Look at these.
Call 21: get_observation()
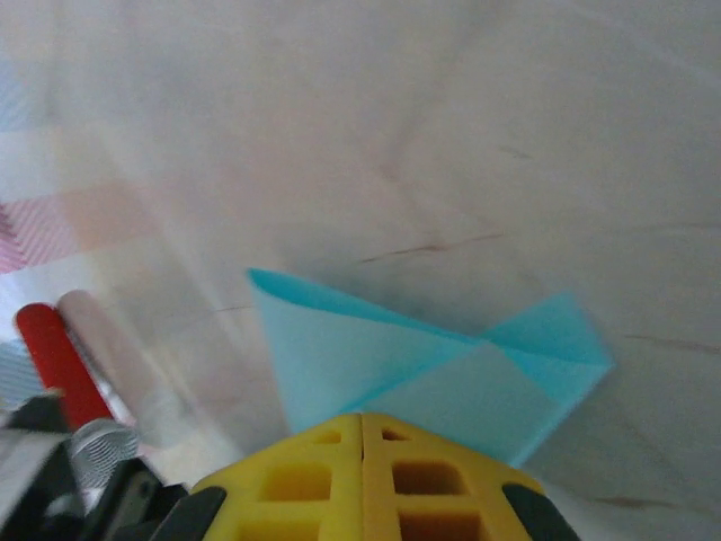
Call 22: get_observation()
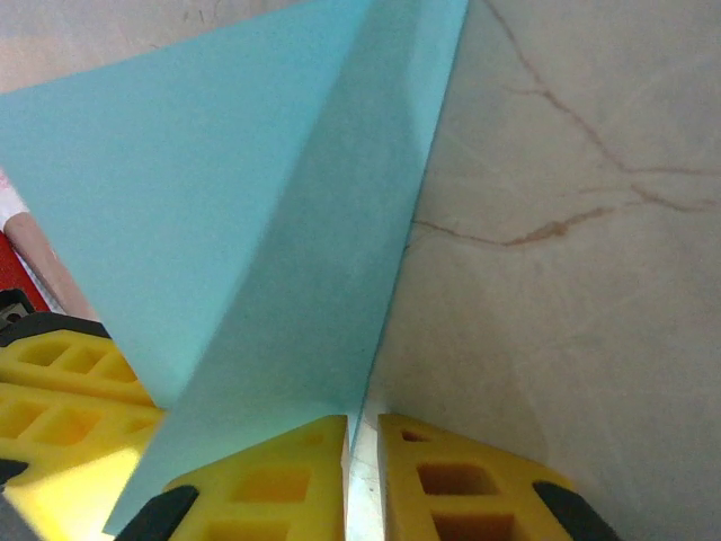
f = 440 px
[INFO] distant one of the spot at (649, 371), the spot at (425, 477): spot at (425, 477)
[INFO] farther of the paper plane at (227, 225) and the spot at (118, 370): spot at (118, 370)
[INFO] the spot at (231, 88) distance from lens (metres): 0.061
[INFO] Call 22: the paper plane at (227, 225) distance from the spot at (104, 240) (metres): 0.024
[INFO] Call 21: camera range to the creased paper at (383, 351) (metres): 0.096
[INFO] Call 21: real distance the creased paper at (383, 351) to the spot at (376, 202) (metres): 0.032
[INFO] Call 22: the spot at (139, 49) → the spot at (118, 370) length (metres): 0.083
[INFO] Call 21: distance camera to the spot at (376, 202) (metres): 0.092
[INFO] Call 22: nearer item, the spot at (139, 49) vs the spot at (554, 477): spot at (554, 477)
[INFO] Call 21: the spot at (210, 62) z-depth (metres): 0.119
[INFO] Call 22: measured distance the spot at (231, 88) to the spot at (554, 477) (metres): 0.073
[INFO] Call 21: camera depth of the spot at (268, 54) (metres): 0.101
